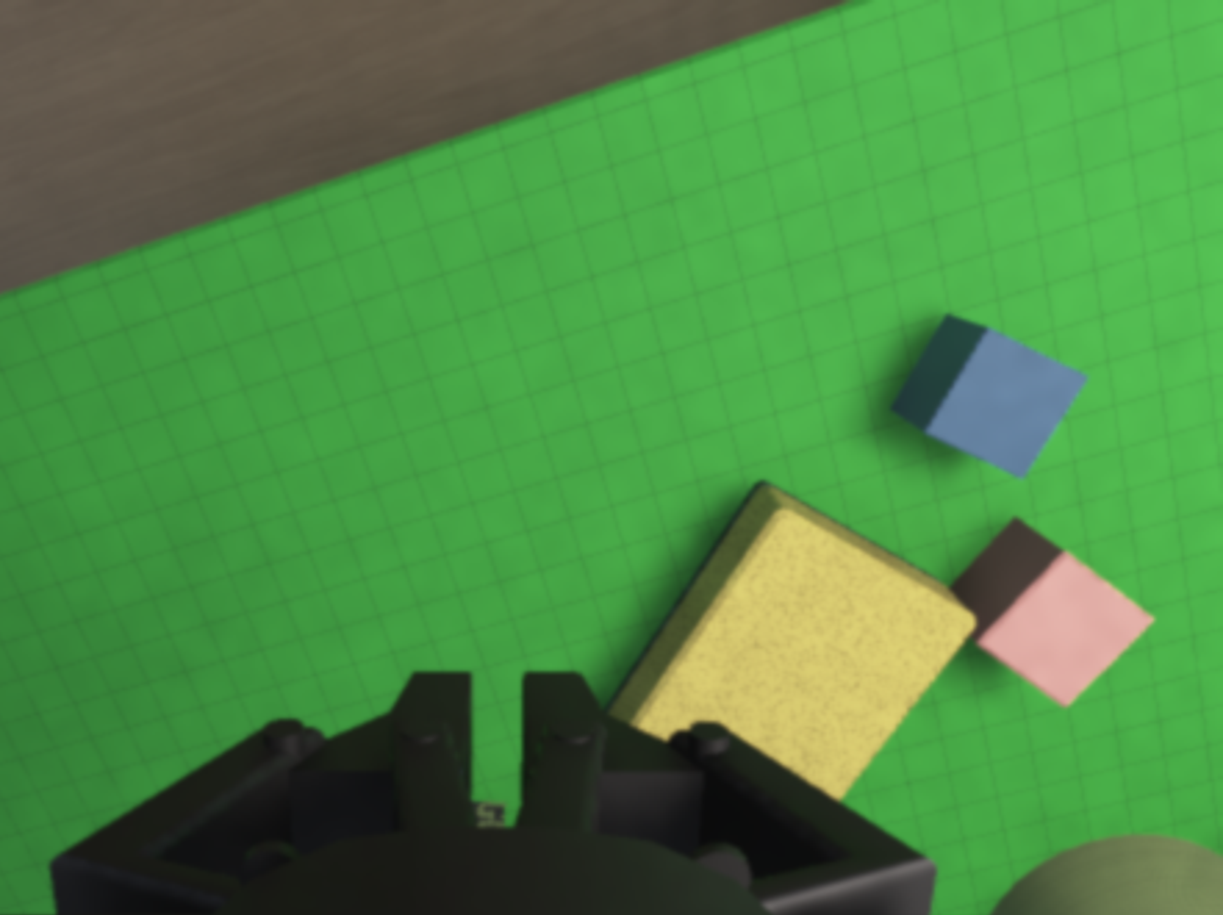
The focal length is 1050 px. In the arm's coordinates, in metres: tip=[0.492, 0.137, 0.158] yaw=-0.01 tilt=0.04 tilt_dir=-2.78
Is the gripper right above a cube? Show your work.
Cube: at (988, 395)
Where the gripper would land: (526, 408)
Gap right in the image ≈ 0.131 m
Gap up in the image ≈ 0.013 m
Image right, in the arm's axes = (cos(yaw), sin(yaw)) = (cos(-0.01), sin(-0.01)) = (1.000, -0.010)
Image up, in the arm's axes = (-sin(yaw), cos(yaw)) = (0.010, 1.000)
Move = gap right × image right + gap up × image up = 0.131 × (1.000, -0.010) + 0.013 × (0.010, 1.000) = (0.131, 0.012) m
Target = tip + move = (0.492, 0.137) + (0.131, 0.012) = (0.623, 0.149) m
Distance to move = √(0.131² + 0.012²) = 0.132 m
Lined up (within 0.02 m)? 0.132 ≥ 0.02, so no
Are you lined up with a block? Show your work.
Block: at (1044, 611)
Where the gripper would land: (526, 408)
Gap right in the image ≈ 0.156 m
Gap up in the image ≈ -0.051 m
Image right, in the arm's axes = (cos(yaw), sin(yaw)) = (cos(-0.01), sin(-0.01)) = (1.000, -0.010)
Image up, in the arm's axes = (-sin(yaw), cos(yaw)) = (0.010, 1.000)
Move = gap right × image right + gap up × image up = 0.156 × (1.000, -0.010) + (-0.051) × (0.010, 1.000) = (0.155, -0.053) m
Target = tip + move = (0.492, 0.137) + (0.155, -0.053) = (0.647, 0.084) m
Distance to move = √(0.155² + (-0.053)²) = 0.164 m
Lined up (within 0.02 m)? 0.164 ≥ 0.02, so no
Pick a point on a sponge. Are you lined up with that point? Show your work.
Sponge: at (794, 641)
Where the gripper would land: (526, 408)
Gap right in the image ≈ 0.084 m
Gap up in the image ≈ -0.064 m
Image right, in the arm's axes = (cos(yaw), sin(yaw)) = (cos(-0.01), sin(-0.01)) = (1.000, -0.010)
Image up, in the arm's axes = (-sin(yaw), cos(yaw)) = (0.010, 1.000)
Move = gap right × image right + gap up × image up = 0.084 × (1.000, -0.010) + (-0.064) × (0.010, 1.000) = (0.083, -0.065) m
Target = tip + move = (0.492, 0.137) + (0.083, -0.065) = (0.575, 0.072) m
Distance to move = √(0.083² + (-0.065)²) = 0.105 m
Lined up (within 0.02 m)? 0.105 ≥ 0.02, so no
